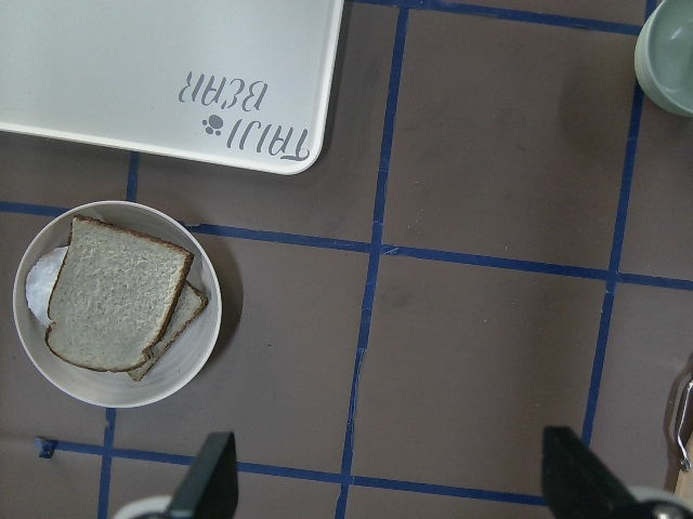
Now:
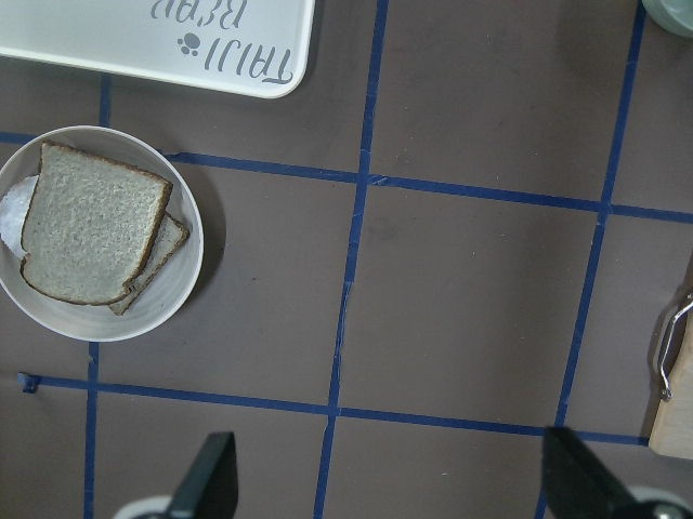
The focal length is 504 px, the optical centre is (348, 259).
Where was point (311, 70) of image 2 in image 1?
[326, 148]
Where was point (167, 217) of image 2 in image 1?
[187, 286]
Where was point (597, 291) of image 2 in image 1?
[609, 358]
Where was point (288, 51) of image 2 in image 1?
[305, 130]
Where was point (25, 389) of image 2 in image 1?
[41, 454]
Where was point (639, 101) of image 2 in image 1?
[641, 174]
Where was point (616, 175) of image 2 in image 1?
[623, 245]
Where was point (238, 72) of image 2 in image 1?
[258, 150]
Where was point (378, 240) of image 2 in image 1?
[390, 308]
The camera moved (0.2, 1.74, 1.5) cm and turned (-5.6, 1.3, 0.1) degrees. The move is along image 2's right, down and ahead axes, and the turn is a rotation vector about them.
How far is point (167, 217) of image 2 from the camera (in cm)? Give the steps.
Same point in image 1: (187, 286)
Lens distortion: small
Corrected for the turn = (187, 286) rotated by (5.6, -1.3, -0.1) degrees = (174, 237)
Parallax in y = 237 - 217 = 20 px
Pixels from centre = 237 - 259 = -22 px
Depth = (focal length * move down - pixels from centre * move ahead) / parallax = (504 * 1.74 - (-22) * 1.5) / 20 = (876.96 - (-33)) / 20 = 909.96 / 20 = 45.5 cm
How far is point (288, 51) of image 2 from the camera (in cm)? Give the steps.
Same point in image 1: (305, 130)
Lens distortion: small
Corrected for the turn = (305, 130) rotated by (5.6, -1.3, -0.1) degrees = (292, 76)
Parallax in y = 76 - 51 = 25 px
Pixels from centre = 76 - 259 = -183 px
Depth = (focal length * move down - pixels from centre * move ahead) / parallax = (504 * 1.74 - (-183) * 1.5) / 25 = (876.96 - (-274.5)) / 25 = 1151.46 / 25 = 46.1 cm
